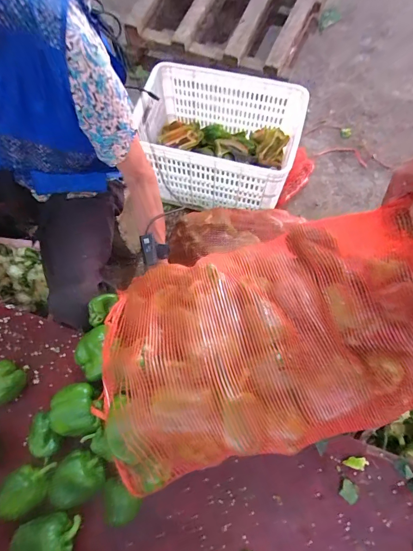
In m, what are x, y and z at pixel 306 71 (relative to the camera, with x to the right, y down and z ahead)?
(0.419, -0.857, 1.466)

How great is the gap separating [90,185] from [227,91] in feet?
2.167

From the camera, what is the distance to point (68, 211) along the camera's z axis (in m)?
0.799

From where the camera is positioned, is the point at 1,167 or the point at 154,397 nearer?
the point at 154,397

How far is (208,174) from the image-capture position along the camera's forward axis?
104.6cm

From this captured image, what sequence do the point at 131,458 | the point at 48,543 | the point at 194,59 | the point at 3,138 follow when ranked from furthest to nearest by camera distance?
the point at 194,59, the point at 3,138, the point at 48,543, the point at 131,458

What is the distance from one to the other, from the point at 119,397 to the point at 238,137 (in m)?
1.066

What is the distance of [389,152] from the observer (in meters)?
1.313

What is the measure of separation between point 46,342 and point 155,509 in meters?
0.421

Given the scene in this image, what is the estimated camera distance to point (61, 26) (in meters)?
0.479

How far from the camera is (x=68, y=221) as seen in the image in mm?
818

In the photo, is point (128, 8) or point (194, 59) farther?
point (128, 8)

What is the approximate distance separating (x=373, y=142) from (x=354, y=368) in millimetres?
1138

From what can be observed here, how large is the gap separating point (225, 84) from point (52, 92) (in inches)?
28.28

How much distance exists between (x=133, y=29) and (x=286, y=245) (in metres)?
1.312

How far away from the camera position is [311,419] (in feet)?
1.586

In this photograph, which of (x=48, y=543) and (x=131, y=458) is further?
(x=48, y=543)

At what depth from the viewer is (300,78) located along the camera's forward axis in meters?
1.449

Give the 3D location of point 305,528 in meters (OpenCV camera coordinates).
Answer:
(0.188, 0.490, 0.582)

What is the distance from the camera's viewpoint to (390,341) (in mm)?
533

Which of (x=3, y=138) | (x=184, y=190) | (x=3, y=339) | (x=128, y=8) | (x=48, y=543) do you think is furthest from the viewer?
(x=128, y=8)

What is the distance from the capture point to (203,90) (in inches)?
45.82

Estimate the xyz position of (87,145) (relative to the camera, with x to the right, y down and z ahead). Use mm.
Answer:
(-253, -266, 678)
